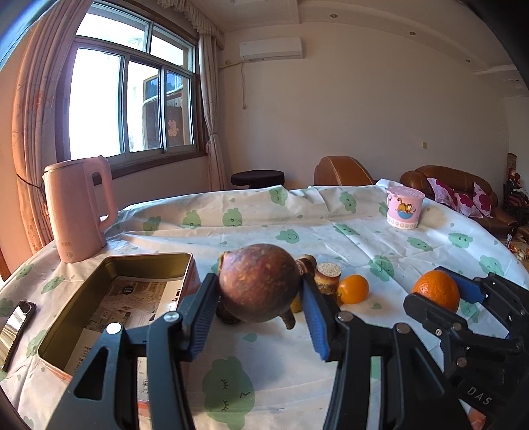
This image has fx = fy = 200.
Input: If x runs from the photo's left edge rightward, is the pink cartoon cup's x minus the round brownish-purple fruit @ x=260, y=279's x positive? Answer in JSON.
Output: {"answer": "yes"}
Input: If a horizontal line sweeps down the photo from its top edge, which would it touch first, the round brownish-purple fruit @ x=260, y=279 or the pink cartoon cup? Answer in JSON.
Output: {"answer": "the pink cartoon cup"}
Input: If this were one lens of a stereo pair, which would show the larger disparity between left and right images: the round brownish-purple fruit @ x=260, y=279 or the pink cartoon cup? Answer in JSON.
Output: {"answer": "the round brownish-purple fruit"}
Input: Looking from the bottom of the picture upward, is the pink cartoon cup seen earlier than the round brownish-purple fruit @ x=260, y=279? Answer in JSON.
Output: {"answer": "no"}
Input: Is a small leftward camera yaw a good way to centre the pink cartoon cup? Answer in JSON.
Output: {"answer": "no"}
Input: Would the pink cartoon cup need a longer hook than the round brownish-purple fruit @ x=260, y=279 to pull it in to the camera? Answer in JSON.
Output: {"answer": "yes"}
